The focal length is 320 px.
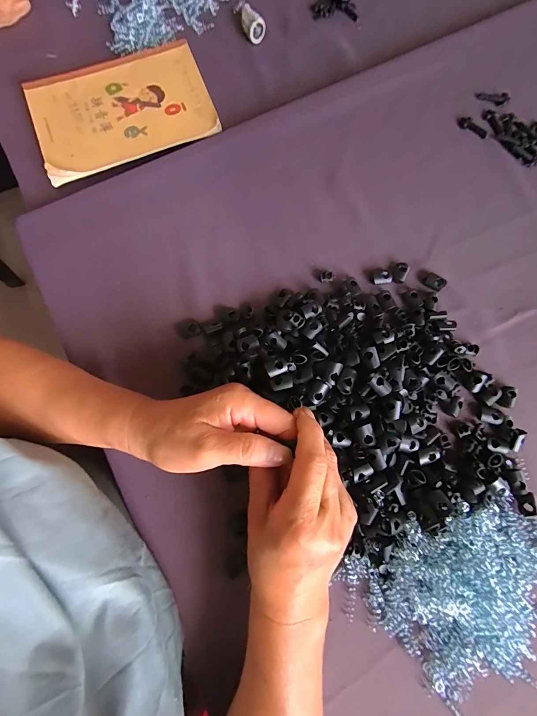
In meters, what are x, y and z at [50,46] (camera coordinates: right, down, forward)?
(-0.294, -0.420, 0.435)

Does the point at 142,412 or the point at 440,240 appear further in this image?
the point at 440,240

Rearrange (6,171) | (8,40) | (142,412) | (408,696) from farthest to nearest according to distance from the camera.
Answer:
1. (6,171)
2. (8,40)
3. (408,696)
4. (142,412)

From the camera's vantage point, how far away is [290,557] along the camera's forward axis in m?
0.194

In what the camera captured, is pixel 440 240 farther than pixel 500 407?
Yes

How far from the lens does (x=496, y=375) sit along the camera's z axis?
320 millimetres

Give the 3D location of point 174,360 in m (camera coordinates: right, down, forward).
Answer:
(-0.093, 0.003, 0.319)

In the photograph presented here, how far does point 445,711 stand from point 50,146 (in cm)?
68.4

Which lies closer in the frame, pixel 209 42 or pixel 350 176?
pixel 350 176

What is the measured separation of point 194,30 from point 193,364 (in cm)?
47.3

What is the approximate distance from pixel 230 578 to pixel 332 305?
267 mm

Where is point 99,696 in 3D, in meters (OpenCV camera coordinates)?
(-0.097, 0.194, 0.185)

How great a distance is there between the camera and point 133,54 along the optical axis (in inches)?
16.41

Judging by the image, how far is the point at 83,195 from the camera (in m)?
0.360

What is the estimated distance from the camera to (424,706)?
0.267 metres

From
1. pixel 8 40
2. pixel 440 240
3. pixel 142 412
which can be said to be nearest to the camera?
pixel 142 412

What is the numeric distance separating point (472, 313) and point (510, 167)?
0.189 meters

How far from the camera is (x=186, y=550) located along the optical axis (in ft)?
0.961

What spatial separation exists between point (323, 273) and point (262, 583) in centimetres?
27.4

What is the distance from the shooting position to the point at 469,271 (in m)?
0.343

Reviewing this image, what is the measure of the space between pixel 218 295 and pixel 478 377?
267mm

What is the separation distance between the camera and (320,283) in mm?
338

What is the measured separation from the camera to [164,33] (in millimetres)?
435
